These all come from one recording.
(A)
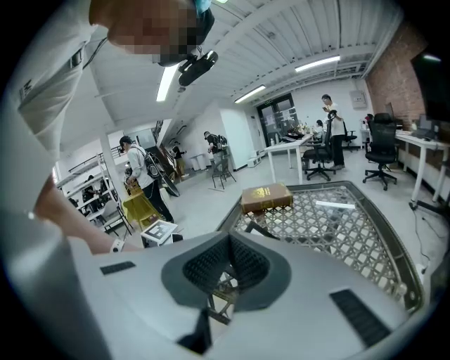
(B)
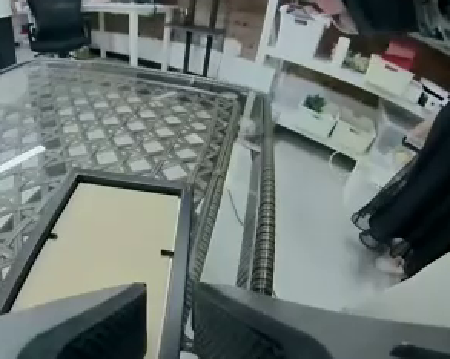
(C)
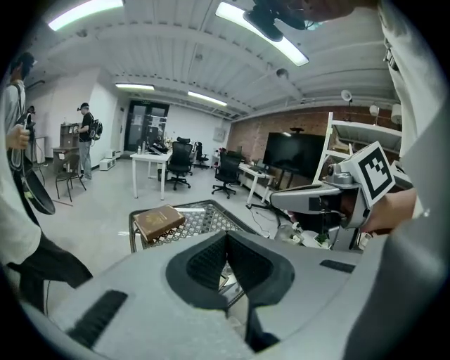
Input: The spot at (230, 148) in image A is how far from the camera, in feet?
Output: Maybe 12.2 ft.
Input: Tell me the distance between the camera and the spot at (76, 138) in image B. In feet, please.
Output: About 0.8 ft.
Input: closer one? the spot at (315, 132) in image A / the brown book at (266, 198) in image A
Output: the brown book at (266, 198) in image A
